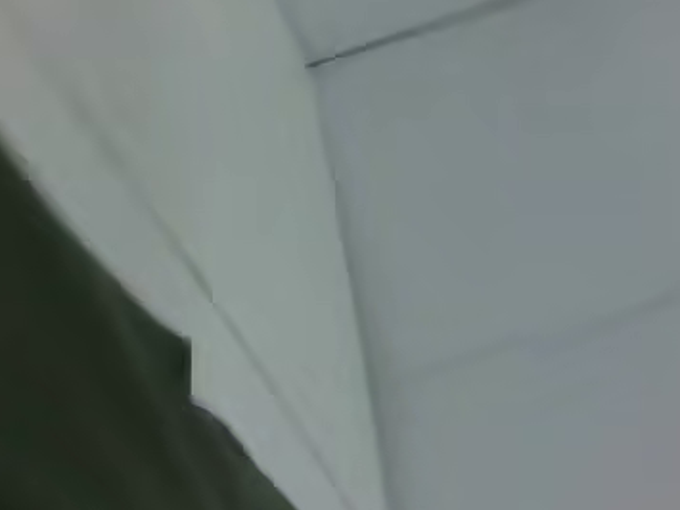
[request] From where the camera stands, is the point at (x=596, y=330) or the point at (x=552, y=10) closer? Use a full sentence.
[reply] Between the point at (x=596, y=330) and the point at (x=552, y=10), the one more in the foreground is the point at (x=596, y=330).
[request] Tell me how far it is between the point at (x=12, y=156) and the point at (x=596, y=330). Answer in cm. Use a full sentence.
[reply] The point at (x=12, y=156) and the point at (x=596, y=330) are 76 cm apart.
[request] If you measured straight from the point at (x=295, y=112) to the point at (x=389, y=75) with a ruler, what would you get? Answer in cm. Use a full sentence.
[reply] In the real scene, the point at (x=295, y=112) and the point at (x=389, y=75) are separated by 17 cm, point to point.
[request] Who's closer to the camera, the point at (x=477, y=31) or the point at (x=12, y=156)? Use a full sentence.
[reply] Between the point at (x=477, y=31) and the point at (x=12, y=156), the lens is nearest to the point at (x=12, y=156).
